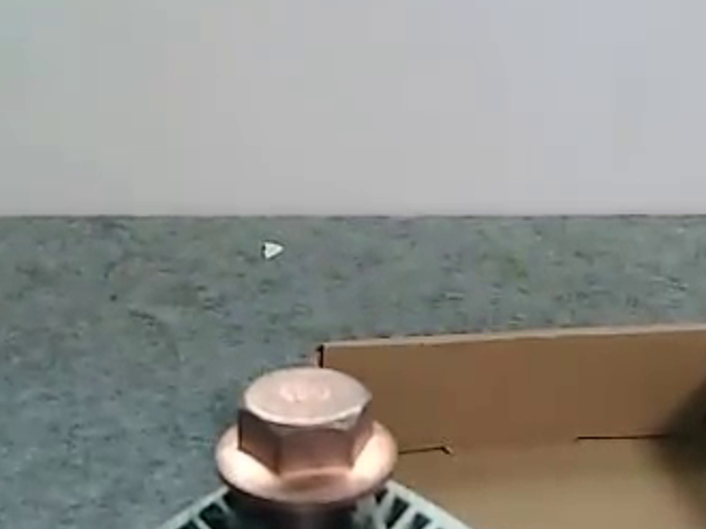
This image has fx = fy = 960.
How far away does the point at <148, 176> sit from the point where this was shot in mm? approximately 458 mm
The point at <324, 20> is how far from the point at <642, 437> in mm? approximately 221 mm
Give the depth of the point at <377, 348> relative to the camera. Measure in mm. approximately 314 mm
